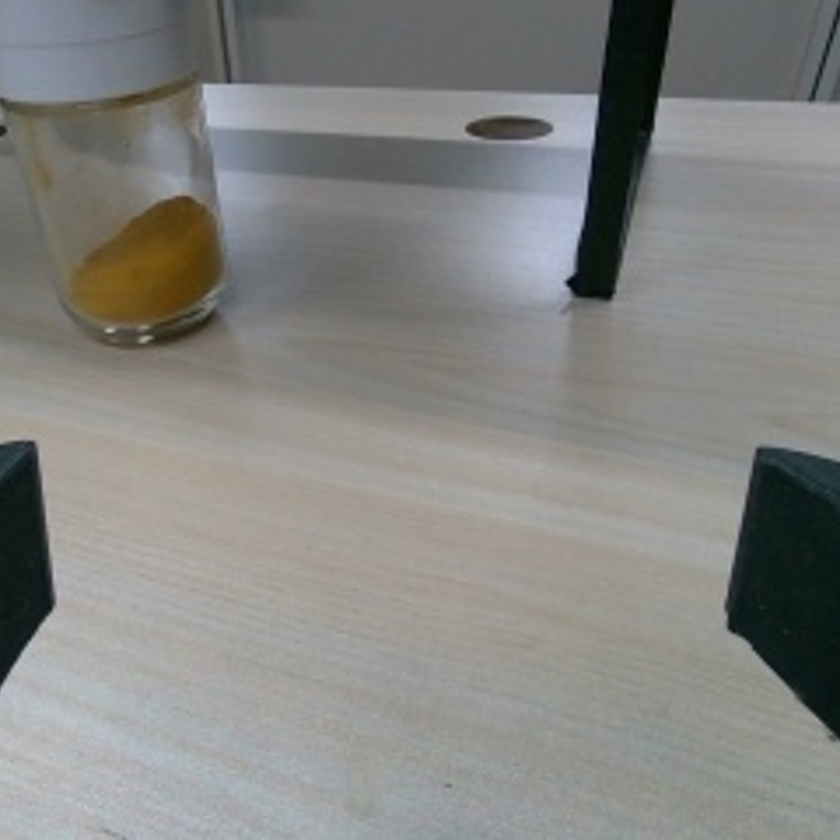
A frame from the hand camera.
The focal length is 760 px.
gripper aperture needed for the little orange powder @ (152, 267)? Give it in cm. Approximately 3.4 cm.
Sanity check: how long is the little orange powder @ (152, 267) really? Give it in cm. Estimated 5.5 cm.
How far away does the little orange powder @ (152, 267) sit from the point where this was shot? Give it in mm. It's roughly 269 mm from the lens.
